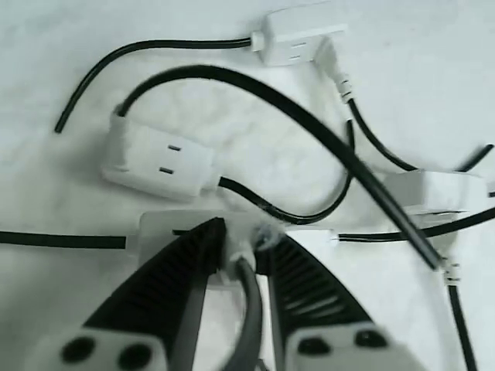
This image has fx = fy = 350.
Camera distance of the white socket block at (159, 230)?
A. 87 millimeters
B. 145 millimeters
B
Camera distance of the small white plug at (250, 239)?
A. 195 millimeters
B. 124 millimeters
B
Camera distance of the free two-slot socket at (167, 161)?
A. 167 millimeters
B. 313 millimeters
A
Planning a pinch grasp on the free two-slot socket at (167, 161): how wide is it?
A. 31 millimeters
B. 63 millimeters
A
